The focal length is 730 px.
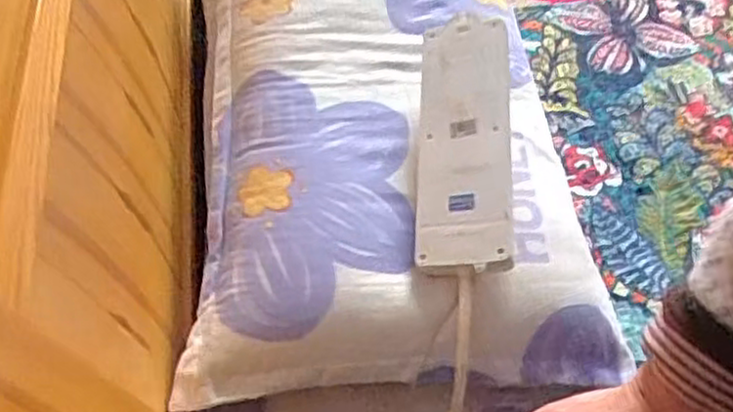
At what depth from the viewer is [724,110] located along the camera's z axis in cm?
104.1

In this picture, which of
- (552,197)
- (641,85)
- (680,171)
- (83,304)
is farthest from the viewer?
(641,85)

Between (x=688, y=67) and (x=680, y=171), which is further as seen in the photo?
(x=688, y=67)

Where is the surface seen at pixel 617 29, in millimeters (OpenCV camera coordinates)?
(406, -286, 1152)

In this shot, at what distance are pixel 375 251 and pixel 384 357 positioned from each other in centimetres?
10.1

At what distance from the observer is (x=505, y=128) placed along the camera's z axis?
72.2 centimetres

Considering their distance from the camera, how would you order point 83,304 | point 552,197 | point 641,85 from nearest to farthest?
point 83,304
point 552,197
point 641,85

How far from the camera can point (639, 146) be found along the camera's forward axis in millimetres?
1006

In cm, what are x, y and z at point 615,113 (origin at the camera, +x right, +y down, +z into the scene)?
(36.5, -13.6, 104.8)

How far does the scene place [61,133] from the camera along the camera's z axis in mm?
576

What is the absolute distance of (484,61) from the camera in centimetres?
75.6

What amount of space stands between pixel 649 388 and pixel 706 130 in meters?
0.69

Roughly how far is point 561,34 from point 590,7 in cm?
8.4

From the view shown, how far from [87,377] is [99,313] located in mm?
64

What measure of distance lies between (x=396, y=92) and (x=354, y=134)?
83mm

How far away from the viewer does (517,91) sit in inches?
33.83

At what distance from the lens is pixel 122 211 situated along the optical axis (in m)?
0.67

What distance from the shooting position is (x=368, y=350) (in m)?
0.67

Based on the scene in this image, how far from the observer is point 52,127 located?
55.9cm

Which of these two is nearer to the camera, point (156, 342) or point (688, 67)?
point (156, 342)

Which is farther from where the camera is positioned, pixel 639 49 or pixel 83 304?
pixel 639 49

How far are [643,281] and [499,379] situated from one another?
11.69 inches

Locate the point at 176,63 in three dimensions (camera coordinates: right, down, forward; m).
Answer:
(-0.248, -0.187, 0.968)
